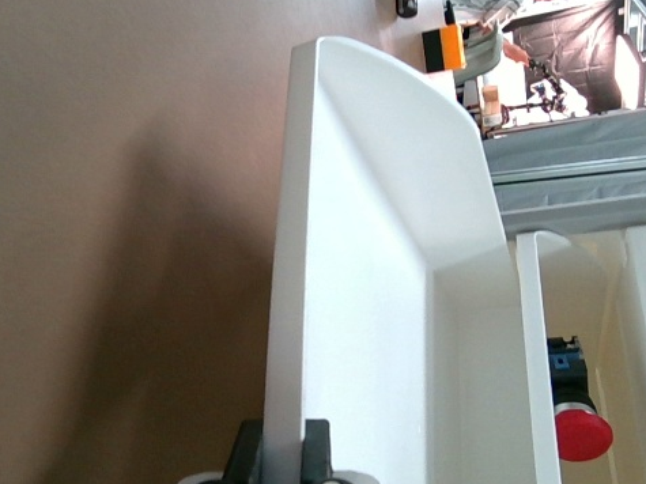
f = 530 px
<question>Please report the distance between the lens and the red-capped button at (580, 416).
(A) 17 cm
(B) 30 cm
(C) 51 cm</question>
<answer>B</answer>
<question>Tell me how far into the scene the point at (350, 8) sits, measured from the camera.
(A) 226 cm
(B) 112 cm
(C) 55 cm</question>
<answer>C</answer>
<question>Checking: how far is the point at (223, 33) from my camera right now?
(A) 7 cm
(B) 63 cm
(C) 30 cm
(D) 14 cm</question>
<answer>C</answer>
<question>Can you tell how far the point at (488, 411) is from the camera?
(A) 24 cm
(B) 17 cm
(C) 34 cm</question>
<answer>C</answer>
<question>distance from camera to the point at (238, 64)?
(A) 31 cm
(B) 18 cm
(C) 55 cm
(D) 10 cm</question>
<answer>A</answer>
